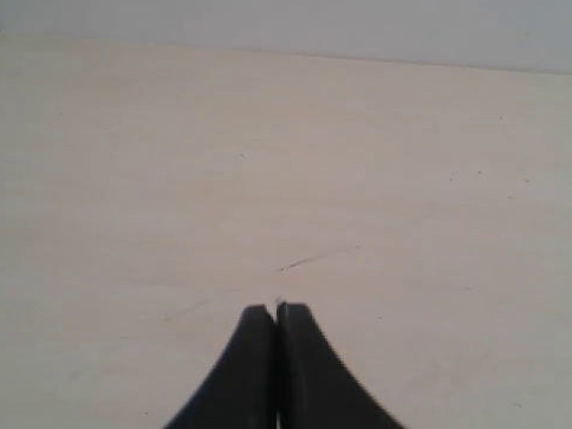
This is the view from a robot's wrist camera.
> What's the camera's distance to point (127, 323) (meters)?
0.336
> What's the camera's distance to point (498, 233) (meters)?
0.428
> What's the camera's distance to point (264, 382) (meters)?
0.087
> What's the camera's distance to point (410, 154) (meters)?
0.509
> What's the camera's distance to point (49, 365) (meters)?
0.309
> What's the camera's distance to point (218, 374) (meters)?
0.089
